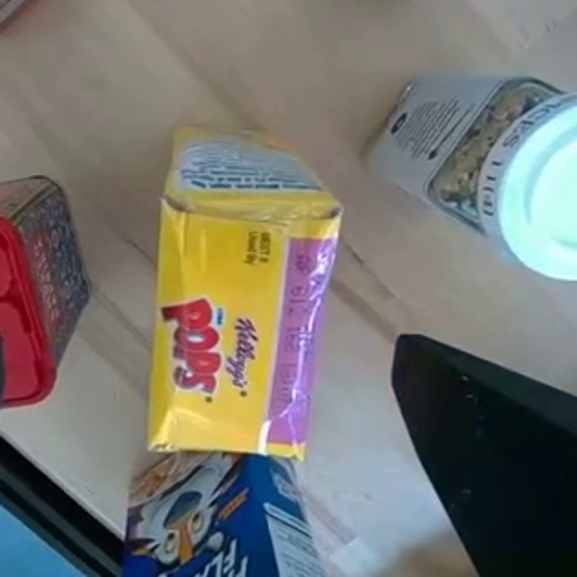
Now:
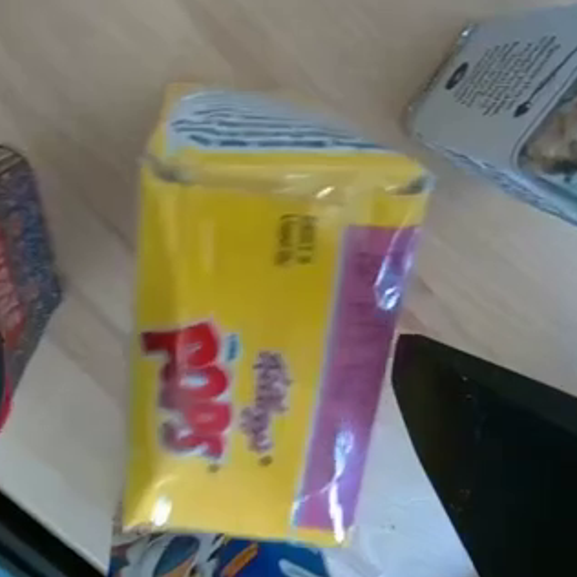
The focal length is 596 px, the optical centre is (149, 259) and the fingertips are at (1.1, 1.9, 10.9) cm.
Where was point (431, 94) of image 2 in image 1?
[382, 135]
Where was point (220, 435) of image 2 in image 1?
[213, 375]
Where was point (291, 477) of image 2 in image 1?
[261, 404]
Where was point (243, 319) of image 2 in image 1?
[226, 297]
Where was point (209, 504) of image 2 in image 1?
[207, 424]
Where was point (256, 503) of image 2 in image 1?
[238, 423]
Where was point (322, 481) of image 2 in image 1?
[282, 407]
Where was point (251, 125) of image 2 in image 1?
[231, 173]
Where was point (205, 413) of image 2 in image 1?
[203, 360]
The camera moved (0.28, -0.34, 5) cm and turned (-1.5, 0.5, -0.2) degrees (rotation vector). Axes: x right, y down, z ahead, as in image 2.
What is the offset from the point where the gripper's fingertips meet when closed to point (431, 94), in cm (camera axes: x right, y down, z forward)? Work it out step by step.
Match in image 1: (382, 135)
Lens distortion: small
Without the rotation = (382, 135) rotated by (1.5, -0.5, 0.2) degrees = (378, 120)
Shift in x = 378 - 431 = -53 px
Pixels from centre = 378 - 149 = 229 px
Depth = (focal length × move right - pixels from centre × move ahead) / shift = (596 × 0.28 - 229 × 5) / (-53) = (166.88 - 1145) / (-53) = -978.12 / (-53) = 18.5 cm
Right of the camera = (x - centre x) × depth / focal length = (431 - 149) × 18.5 / 596 = 8.8 cm
Down from the camera = (y - centre y) × depth / focal length = (94 - 259) × 18.5 / 596 = -5.1 cm
From the fingertips = (right, down, depth) - fingertips = (8.8, -5.1, 18.5) - (1.1, 1.9, 10.9) = (7.7, -7.0, 7.6) cm
Is that point where the fingertips would close? no
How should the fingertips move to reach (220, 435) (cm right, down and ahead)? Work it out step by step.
Match in image 1: (213, 375)
Lens distortion: small
Without the rotation = (213, 375) rotated by (1.5, -0.5, 0.2) degrees = (207, 359)
Shift in y = 359 - 435 = -76 px
Pixels from centre = 359 - 259 = 100 px
Depth = (focal length × move down - pixels from centre × move ahead) / shift = (596 × (-0.34) - 100 × 5) / (-76) = (-202.64 - 500) / (-76) = -702.64 / (-76) = 9.2 cm
Right of the camera = (x - centre x) × depth / focal length = (220 - 149) × 9.2 / 596 = 1.1 cm
Down from the camera = (y - centre y) × depth / focal length = (435 - 259) × 9.2 / 596 = 2.7 cm
From the fingertips = (right, down, depth) - fingertips = (1.1, 2.7, 9.2) - (1.1, 1.9, 10.9) = (0.0, 0.8, -1.7) cm
Is that point where the fingertips would close? yes
